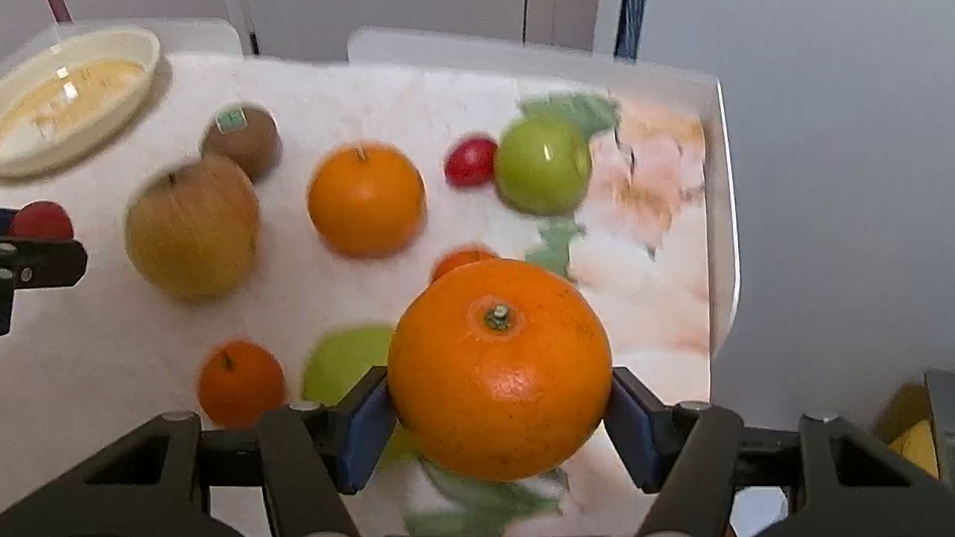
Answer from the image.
What's the orange located at (x=498, y=361)'s width? Use a full sentence. -> To grasp the orange located at (x=498, y=361), the gripper must open about 0.048 metres.
How far is the tangerine located at (x=242, y=386) located from the orange located at (x=498, y=361)? Use a full sentence. -> The distance from the tangerine located at (x=242, y=386) to the orange located at (x=498, y=361) is 0.147 metres.
Who is nearer to the camera, the tangerine located at (x=242, y=386) or the orange located at (x=498, y=361)? Use a full sentence. -> Of the tangerine located at (x=242, y=386) and the orange located at (x=498, y=361), the lower depth value goes to the orange.
